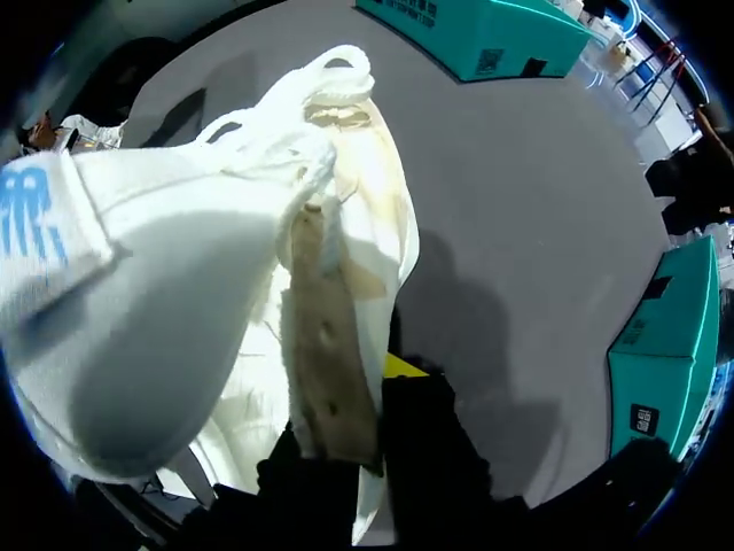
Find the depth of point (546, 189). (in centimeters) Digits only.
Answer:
21.4
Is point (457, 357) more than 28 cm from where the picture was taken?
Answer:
Nope
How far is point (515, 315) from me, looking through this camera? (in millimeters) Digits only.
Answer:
194
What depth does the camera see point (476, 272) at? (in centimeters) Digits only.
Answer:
20.2
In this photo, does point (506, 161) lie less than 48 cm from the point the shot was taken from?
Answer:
Yep
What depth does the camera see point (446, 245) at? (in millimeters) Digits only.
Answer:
208
